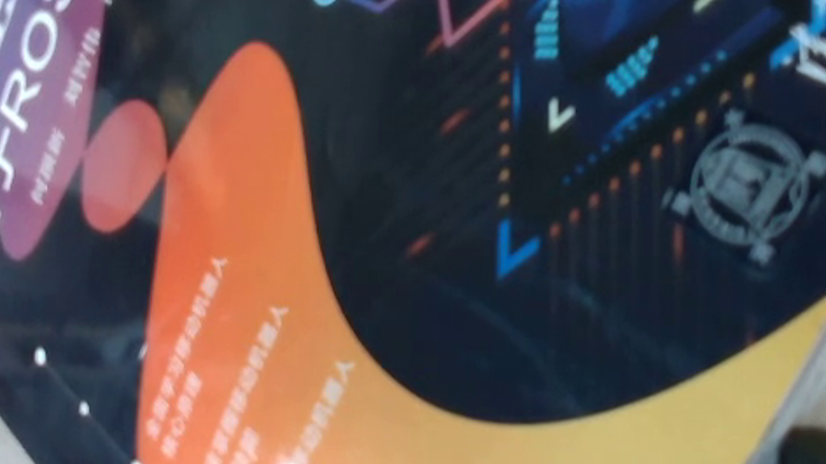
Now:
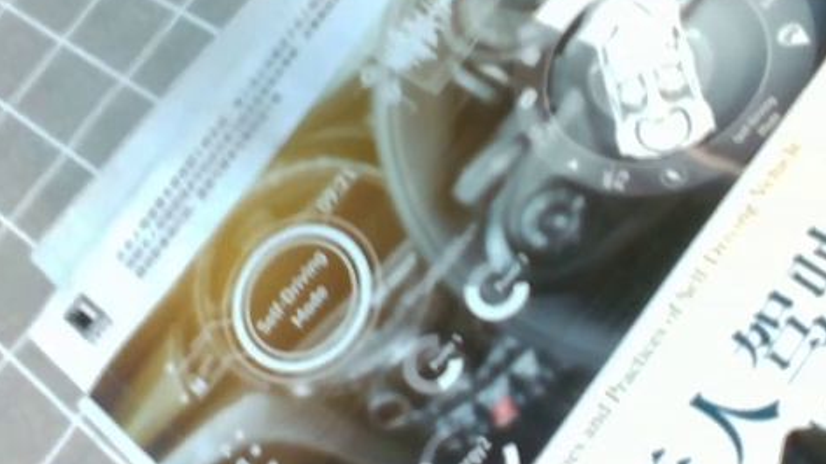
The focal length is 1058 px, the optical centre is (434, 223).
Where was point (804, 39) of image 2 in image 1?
out of view
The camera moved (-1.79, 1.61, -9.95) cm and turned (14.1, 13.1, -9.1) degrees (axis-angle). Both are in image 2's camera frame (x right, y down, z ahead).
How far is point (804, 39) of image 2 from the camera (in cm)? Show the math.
Match in image 1: out of view, so can't triangulate
Depth by eye ~ 24.2 cm
